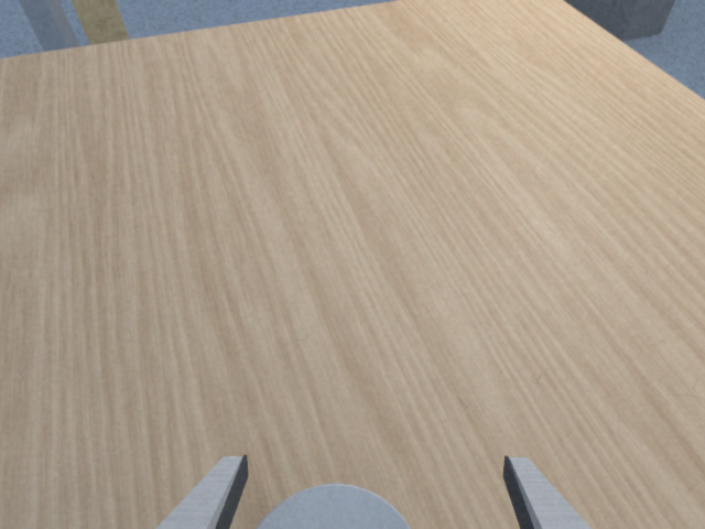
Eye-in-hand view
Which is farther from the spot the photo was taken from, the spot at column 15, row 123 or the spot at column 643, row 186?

The spot at column 15, row 123.

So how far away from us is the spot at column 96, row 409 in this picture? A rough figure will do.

20 centimetres.

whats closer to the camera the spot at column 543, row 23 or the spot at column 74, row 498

The spot at column 74, row 498.

